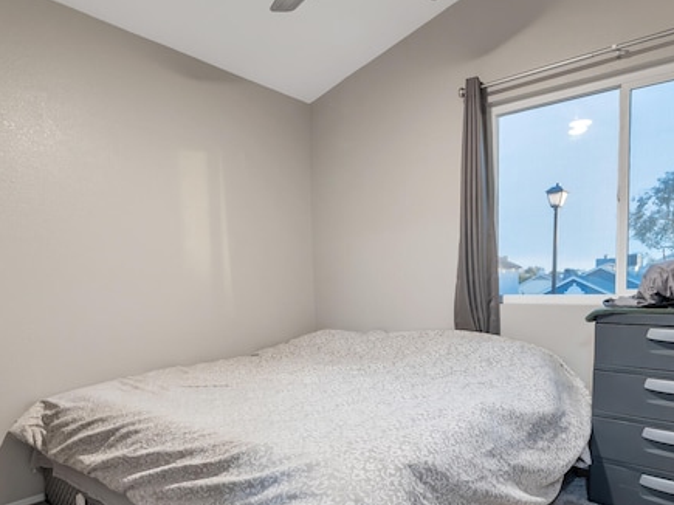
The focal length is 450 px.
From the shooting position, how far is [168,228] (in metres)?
2.65

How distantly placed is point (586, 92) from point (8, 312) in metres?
3.13

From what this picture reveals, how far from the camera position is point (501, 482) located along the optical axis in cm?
135

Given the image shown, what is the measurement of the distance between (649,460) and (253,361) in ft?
6.51

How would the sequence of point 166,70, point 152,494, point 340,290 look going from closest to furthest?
point 152,494, point 166,70, point 340,290

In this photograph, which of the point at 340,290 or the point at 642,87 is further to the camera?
the point at 340,290

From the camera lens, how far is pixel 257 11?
102 inches

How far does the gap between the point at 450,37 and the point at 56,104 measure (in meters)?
2.27

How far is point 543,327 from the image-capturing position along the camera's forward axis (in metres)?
2.50

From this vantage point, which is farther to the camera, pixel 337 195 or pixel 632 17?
pixel 337 195

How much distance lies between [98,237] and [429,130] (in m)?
2.06

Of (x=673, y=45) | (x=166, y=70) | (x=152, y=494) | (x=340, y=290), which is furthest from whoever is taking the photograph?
(x=340, y=290)

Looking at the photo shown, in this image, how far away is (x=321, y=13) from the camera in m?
2.70

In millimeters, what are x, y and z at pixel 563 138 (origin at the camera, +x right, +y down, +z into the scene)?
(1323, -659, 2640)

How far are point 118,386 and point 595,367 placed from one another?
2.19 m

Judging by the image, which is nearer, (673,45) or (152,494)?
(152,494)

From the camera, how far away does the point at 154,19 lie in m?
2.50

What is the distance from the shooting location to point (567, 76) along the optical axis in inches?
98.8

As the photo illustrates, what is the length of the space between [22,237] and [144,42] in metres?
1.28

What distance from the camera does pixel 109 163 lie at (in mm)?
2427

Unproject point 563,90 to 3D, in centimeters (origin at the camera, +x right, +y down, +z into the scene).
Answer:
(128, -91, 257)

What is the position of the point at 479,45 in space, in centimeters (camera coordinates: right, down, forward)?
(87, -125, 279)

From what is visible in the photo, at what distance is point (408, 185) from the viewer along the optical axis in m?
3.06
